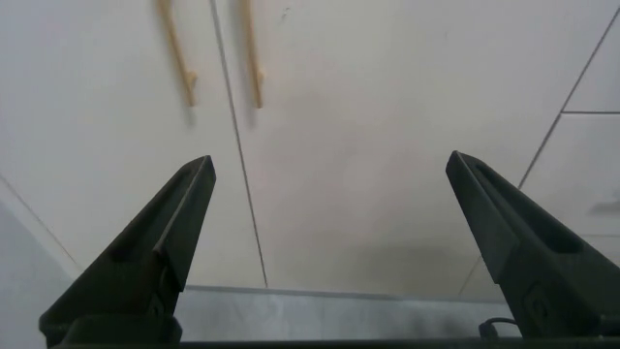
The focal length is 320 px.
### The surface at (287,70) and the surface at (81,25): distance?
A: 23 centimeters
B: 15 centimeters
A

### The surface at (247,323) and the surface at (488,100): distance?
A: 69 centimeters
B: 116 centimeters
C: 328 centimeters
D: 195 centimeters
A

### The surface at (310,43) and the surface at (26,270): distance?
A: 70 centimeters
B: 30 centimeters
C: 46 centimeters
A

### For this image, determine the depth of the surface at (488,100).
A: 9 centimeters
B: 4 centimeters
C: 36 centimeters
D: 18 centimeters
C

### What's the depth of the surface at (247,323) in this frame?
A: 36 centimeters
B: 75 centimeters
B

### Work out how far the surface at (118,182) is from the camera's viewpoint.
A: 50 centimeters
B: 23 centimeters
A

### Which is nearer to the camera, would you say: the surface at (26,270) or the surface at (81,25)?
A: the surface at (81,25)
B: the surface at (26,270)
A

